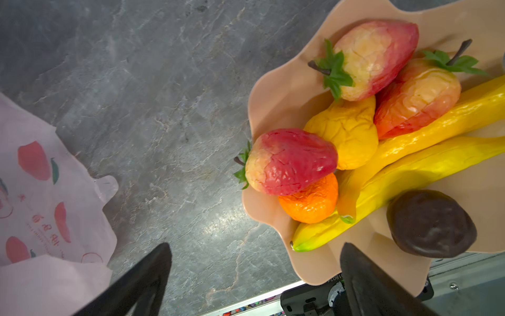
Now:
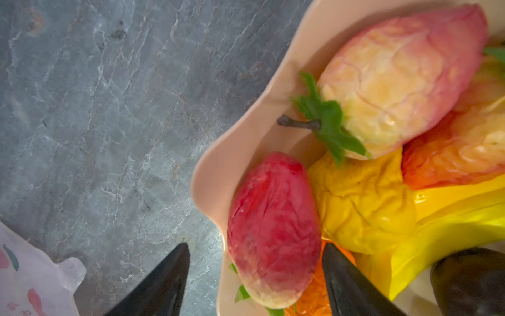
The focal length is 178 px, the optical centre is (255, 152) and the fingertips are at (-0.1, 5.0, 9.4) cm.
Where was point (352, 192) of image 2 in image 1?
[342, 118]
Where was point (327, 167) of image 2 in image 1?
[328, 109]
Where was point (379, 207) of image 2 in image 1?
[356, 126]
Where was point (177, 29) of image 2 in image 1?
[242, 13]
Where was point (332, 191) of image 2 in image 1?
[330, 118]
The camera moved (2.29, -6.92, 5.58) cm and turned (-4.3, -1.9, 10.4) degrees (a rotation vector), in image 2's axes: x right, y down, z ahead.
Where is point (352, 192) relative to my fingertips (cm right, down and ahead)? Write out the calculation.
Match in image 1: (342, 118)
Lens distortion: small
Corrected for the turn = (342, 118) rotated by (4.3, 1.9, -10.4) degrees = (342, 87)
Parallax in y = 87 - 192 = -105 px
Pixels from centre = 87 - 152 = -65 px
Depth = (focal length × move down - pixels from centre × move ahead) / parallax = (178 × (-6.92) - (-65) × 5.58) / (-105) = (-1231.76 - (-362.7)) / (-105) = -869.06 / (-105) = 8.3 cm
Right of the camera ≈ 4.5 cm
Down from the camera ≈ 1.7 cm
From the fingertips = (right, down, depth) - fingertips = (4.5, 1.7, 8.3) - (-0.1, 5.0, 9.4) = (4.6, -3.3, -1.1) cm
Would the fingertips close on that exact spot? no
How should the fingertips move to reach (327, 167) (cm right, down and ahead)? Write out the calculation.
Match in image 1: (328, 109)
Lens distortion: small
Corrected for the turn = (328, 109) rotated by (4.3, 1.9, -10.4) degrees = (326, 80)
Parallax in y = 80 - 167 = -87 px
Pixels from centre = 80 - 152 = -72 px
Depth = (focal length × move down - pixels from centre × move ahead) / parallax = (178 × (-6.92) - (-72) × 5.58) / (-87) = (-1231.76 - (-401.76)) / (-87) = -830 / (-87) = 9.5 cm
Right of the camera = (x - centre x) × depth / focal length = (327 - 255) × 9.5 / 178 = 3.8 cm
Down from the camera = (y - centre y) × depth / focal length = (167 - 152) × 9.5 / 178 = 0.8 cm
From the fingertips = (right, down, depth) - fingertips = (3.8, 0.8, 9.5) - (-0.1, 5.0, 9.4) = (3.9, -4.2, 0.1) cm
Would the fingertips close on that exact spot? no
